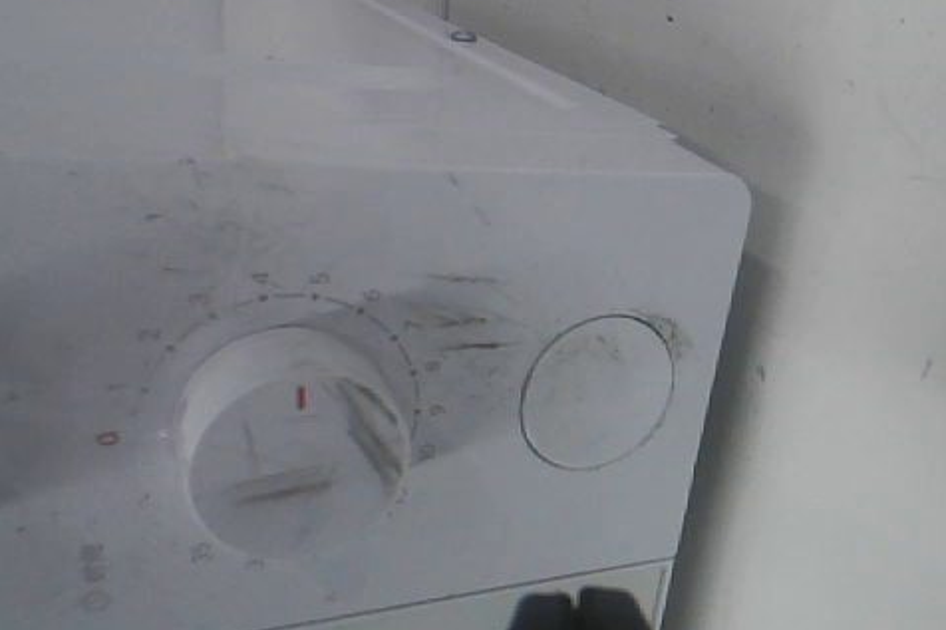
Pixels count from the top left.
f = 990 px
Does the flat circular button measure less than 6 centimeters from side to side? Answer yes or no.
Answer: yes
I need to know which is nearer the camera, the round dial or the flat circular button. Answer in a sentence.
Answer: The round dial is nearer the lens.
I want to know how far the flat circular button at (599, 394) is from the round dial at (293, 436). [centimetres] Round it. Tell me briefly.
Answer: Just about 7 centimeters.
